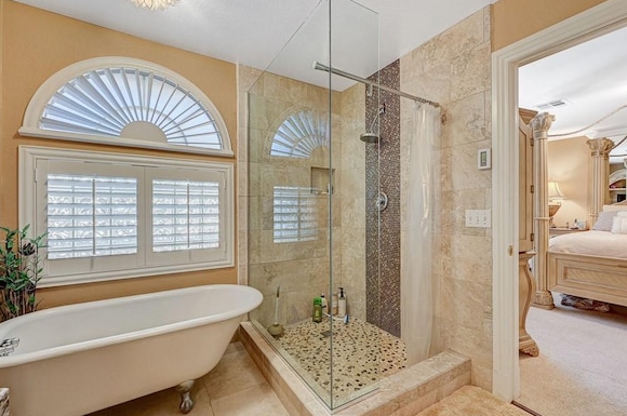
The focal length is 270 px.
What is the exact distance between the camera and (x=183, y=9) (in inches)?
74.7

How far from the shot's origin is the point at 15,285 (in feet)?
5.56

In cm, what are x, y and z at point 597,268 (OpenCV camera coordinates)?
(316, 67, 287)

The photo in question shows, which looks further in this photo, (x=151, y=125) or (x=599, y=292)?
(x=599, y=292)

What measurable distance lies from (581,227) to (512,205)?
4.62 metres

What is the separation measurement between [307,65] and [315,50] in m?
0.24

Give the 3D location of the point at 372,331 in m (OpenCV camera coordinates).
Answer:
(0.50, 1.03, 2.21)

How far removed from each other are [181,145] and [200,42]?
2.82 feet

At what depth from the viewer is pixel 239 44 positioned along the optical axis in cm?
231

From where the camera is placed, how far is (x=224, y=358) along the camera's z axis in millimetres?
2227

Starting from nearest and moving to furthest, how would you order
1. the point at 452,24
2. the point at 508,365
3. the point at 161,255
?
1. the point at 508,365
2. the point at 452,24
3. the point at 161,255

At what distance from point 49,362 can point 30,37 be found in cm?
208

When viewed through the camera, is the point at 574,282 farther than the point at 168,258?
Yes

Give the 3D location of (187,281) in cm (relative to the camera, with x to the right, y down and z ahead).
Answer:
(-107, 63, 235)

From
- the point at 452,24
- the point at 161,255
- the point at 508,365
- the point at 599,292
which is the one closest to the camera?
the point at 508,365

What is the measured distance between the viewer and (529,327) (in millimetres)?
2653

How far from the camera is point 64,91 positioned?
2009 millimetres

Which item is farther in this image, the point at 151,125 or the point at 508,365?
the point at 151,125

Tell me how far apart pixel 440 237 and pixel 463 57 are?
1265 mm

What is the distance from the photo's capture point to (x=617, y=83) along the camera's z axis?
282 centimetres

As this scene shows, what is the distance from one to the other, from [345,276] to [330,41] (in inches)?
65.4

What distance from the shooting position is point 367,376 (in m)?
1.62

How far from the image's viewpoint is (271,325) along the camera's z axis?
89.0 inches
